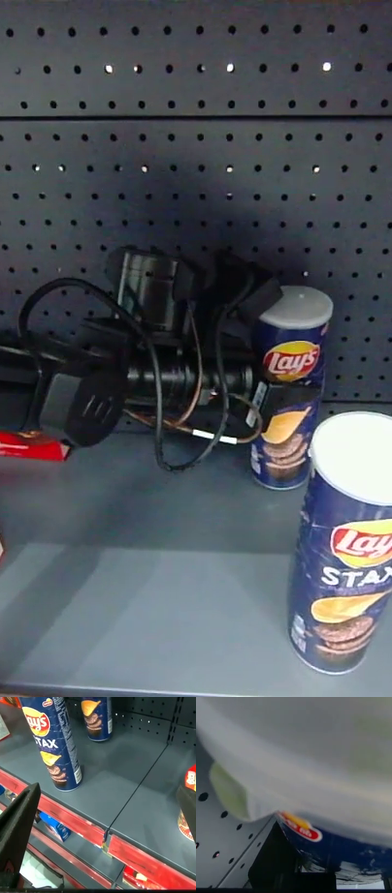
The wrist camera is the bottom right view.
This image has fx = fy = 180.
The distance between the lens and pixel x=204, y=794 is 108 mm.
The estimated depth of pixel x=203, y=868 from the camera is 135 mm.
Pixel x=199, y=835 has a depth from the camera of 118 mm.
Pixel x=217, y=835 is at a depth of 130 mm.
The camera sees pixel x=197, y=775 at a depth of 98 mm.
Pixel x=199, y=819 lies at roughly 112 mm from the camera.
Pixel x=201, y=831 sits 117 mm from the camera.
The straight-line distance between pixel x=217, y=835 and pixel x=199, y=835 is 14 mm.
